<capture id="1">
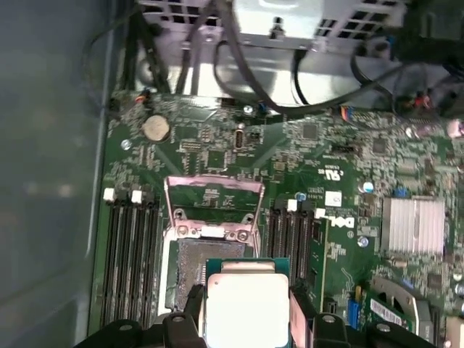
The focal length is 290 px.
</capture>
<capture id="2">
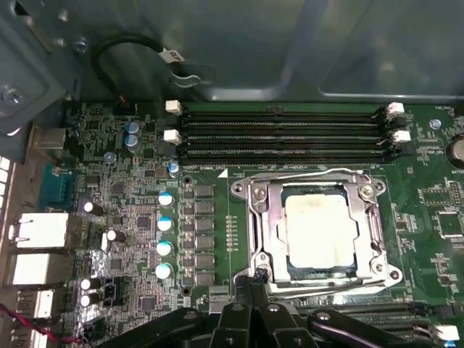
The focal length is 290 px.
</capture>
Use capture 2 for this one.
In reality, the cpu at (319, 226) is 0.045 m wide.
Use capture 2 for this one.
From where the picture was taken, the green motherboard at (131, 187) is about 0.182 m away.
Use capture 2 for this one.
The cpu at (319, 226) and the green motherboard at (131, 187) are 0.120 m apart.
